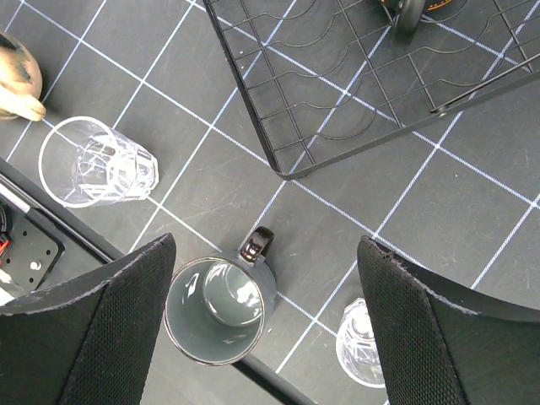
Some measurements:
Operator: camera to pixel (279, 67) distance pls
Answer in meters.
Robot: 0.360 m from the camera.
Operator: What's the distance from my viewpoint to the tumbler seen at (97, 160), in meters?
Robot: Estimated at 0.369 m.
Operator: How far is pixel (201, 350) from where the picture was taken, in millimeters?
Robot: Roughly 284 mm.
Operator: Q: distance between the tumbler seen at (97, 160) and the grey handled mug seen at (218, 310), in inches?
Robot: Roughly 8.5 in in a straight line.
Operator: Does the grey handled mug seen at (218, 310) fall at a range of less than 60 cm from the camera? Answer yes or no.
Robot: Yes.
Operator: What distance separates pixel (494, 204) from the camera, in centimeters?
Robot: Estimated at 31.8 cm.
